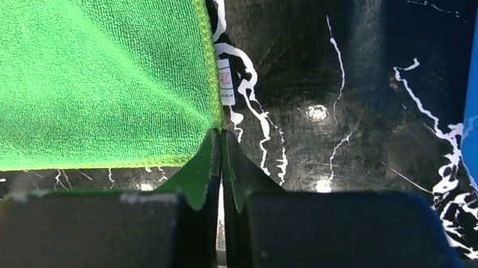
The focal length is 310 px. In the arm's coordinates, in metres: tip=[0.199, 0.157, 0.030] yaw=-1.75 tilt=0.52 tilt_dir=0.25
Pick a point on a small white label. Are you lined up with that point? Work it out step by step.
Small white label: pixel (224, 80)
Spot straight below the gripper: (231, 117)
Offset right in the image ≈ -0.003 m
Offset up in the image ≈ 0.022 m
Image right, in the arm's axes = (cos(yaw), sin(yaw)) = (cos(-1.75), sin(-1.75)) = (-0.178, -0.984)
Image up, in the arm's axes = (-sin(yaw), cos(yaw)) = (0.984, -0.178)
Move = offset right × image right + offset up × image up = -0.003 × (-0.178, -0.984) + 0.022 × (0.984, -0.178) = (0.022, -0.001) m
Goal = tip + move = (0.199, 0.157) + (0.022, -0.001) = (0.221, 0.156) m
Length of the move = √(0.022² + (-0.001)²) = 0.022 m
Lined up (within 0.02 m)? 0.022 ≥ 0.02, so no
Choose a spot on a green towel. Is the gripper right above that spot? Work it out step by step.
Green towel: pixel (78, 30)
Spot straight below the gripper: (231, 117)
Offset right in the image ≈ -0.076 m
Offset up in the image ≈ 0.046 m
Image right, in the arm's axes = (cos(yaw), sin(yaw)) = (cos(-1.75), sin(-1.75)) = (-0.178, -0.984)
Image up, in the arm's axes = (-sin(yaw), cos(yaw)) = (0.984, -0.178)
Move = offset right × image right + offset up × image up = -0.076 × (-0.178, -0.984) + 0.046 × (0.984, -0.178) = (0.059, 0.067) m
Goal = tip + move = (0.199, 0.157) + (0.059, 0.067) = (0.258, 0.224) m
Length of the move = √(0.059² + 0.067²) = 0.089 m
Lined up (within 0.02 m)? 0.089 ≥ 0.02, so no
